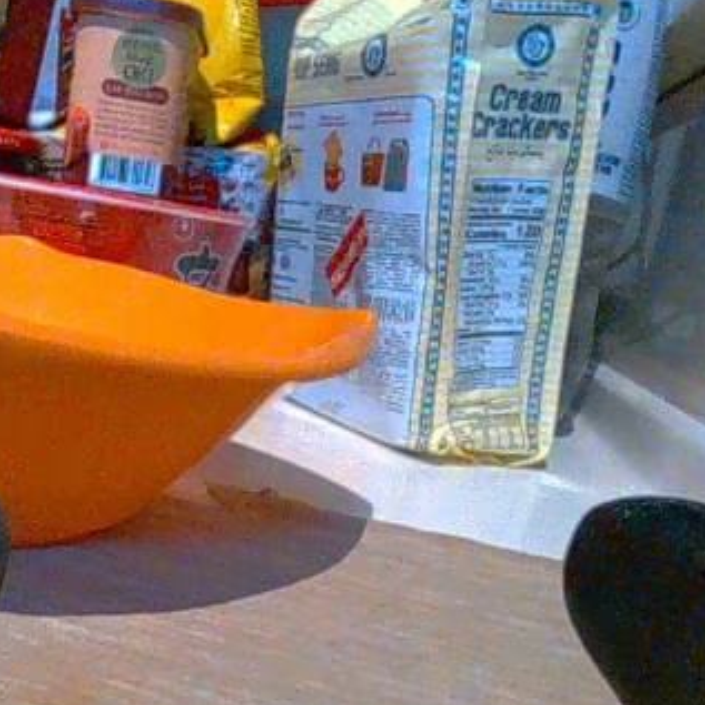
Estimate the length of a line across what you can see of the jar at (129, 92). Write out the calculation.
Physical size ≈ 4.7 cm
Edge pixels: (70, 89), (185, 96)
Apparent size = √((185 − 70)² + (96 − 89)²) = 115 px
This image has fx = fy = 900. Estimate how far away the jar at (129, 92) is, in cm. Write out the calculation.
Distance = focal length × physical size / apparent size = 900 × 4.7 / 115 = 36.8 cm
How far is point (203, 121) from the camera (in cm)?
43.8
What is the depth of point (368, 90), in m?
0.355
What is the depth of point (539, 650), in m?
0.196
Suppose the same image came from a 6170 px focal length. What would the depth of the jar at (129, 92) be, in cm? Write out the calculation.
Distance = focal length × physical size / apparent size = 6170 × 4.7 / 115 = 252.2 cm
